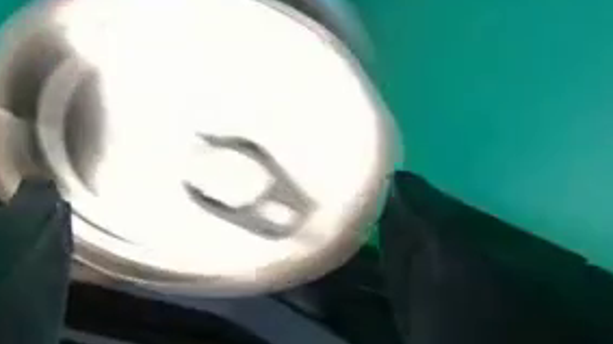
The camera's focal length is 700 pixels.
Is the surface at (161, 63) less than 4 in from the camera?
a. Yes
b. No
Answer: b.
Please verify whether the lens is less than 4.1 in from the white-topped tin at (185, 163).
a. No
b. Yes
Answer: a.
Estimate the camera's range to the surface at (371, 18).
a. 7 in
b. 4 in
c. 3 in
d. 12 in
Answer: a.
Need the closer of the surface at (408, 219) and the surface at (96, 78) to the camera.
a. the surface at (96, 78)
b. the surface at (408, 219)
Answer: b.
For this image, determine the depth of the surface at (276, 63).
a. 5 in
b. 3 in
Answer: a.
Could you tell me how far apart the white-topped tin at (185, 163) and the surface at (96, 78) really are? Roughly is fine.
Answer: 1 in
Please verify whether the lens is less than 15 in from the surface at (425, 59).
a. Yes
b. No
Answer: a.
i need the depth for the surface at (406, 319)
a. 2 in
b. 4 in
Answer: b.
